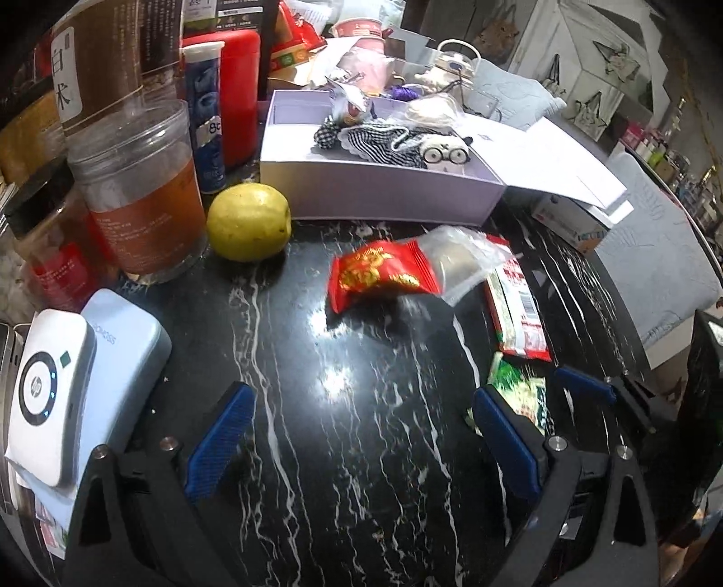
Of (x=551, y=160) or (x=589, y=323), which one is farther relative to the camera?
(x=551, y=160)

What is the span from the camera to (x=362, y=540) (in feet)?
0.357

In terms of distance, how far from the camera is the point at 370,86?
0.323 m

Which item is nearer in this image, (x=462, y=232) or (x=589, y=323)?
(x=462, y=232)

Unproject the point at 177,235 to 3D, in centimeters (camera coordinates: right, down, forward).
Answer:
(-12.0, -4.6, 15.0)

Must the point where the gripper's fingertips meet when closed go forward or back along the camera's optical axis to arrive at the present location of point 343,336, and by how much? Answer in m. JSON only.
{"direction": "forward", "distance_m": 0.044}

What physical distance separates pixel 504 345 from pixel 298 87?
16.03 inches

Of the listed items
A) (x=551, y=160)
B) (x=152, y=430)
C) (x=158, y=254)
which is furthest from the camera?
(x=551, y=160)

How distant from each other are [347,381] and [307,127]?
1.116 ft

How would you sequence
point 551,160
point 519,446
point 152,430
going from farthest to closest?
point 551,160 → point 152,430 → point 519,446

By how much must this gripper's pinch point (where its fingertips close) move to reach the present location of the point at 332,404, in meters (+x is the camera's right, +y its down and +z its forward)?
(-0.015, 0.022, 0.019)

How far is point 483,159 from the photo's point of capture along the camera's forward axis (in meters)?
0.247

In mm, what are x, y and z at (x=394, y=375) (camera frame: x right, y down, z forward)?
(21, 43, 167)

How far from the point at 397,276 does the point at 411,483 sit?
4.75 inches

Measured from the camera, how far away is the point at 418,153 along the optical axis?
257 millimetres

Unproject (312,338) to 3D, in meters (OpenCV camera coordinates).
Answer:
(-0.029, 0.021, 0.169)

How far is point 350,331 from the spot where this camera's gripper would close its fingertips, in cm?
5.1

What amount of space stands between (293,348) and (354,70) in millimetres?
401

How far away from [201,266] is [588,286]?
431 millimetres

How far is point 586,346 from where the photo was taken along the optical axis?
0.217 metres

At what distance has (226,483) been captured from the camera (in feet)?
0.367

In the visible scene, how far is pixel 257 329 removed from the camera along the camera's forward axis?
0.540 ft

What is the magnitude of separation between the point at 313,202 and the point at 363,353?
0.125 metres

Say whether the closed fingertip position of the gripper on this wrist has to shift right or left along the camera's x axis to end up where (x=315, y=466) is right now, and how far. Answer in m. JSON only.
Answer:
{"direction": "left", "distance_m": 0.024}

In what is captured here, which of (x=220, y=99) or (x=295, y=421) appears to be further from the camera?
(x=220, y=99)

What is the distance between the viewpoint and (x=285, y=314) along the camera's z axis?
0.174 m

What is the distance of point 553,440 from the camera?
64mm
